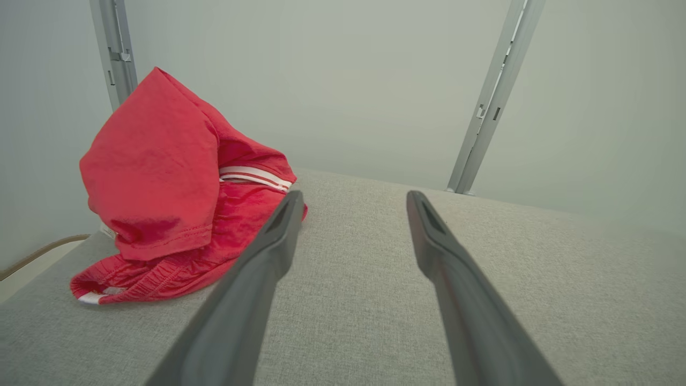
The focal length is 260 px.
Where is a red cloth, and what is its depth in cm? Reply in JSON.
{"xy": [186, 217], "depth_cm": 22.9}
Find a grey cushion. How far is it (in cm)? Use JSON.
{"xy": [584, 275], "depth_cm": 32.5}
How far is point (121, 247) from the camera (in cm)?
22.8
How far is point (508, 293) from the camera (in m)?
0.28
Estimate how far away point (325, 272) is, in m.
0.28
